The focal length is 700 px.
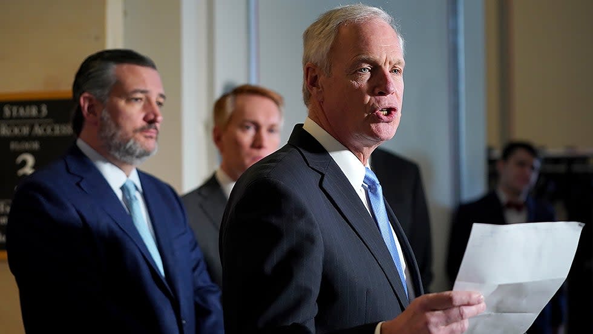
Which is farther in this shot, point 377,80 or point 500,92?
point 500,92

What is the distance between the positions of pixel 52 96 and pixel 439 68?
97.6 inches

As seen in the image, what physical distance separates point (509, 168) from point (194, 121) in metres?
2.39

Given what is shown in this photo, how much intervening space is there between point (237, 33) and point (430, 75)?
4.20 feet

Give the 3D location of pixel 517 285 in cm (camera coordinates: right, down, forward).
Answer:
(47, 25, 150)

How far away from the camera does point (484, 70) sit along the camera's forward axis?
16.7 feet

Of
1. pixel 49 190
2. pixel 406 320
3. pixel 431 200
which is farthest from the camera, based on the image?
pixel 431 200

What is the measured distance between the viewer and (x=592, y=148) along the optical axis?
7.21m

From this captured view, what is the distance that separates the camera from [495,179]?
5.83 metres

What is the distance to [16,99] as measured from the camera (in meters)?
3.14

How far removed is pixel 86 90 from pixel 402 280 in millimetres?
1400

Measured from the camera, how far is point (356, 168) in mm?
1641

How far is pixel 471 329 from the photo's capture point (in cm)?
152

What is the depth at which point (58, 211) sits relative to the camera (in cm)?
211

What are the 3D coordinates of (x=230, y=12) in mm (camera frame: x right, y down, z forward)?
(-366, -861, 3926)

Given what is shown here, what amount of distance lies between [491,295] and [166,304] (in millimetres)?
1087

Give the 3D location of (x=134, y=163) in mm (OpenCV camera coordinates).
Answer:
(-549, -10, 2389)

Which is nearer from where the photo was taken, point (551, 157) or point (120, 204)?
point (120, 204)

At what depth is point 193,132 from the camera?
11.8ft

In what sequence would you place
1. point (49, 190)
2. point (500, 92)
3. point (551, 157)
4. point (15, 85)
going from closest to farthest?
point (49, 190) → point (15, 85) → point (551, 157) → point (500, 92)

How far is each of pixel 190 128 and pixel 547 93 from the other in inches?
203

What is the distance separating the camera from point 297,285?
1.35m

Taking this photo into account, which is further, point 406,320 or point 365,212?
point 365,212
